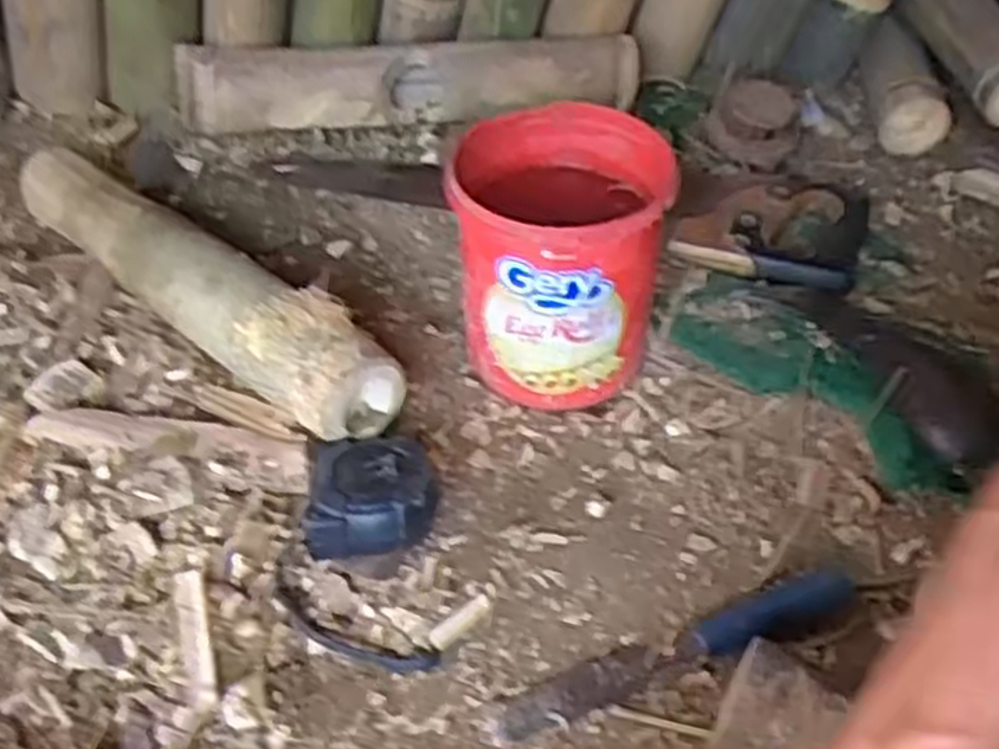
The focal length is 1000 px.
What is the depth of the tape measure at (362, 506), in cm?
62.8
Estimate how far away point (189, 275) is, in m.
0.692
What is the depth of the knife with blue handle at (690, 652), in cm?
57.7
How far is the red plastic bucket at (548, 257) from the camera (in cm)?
68.9
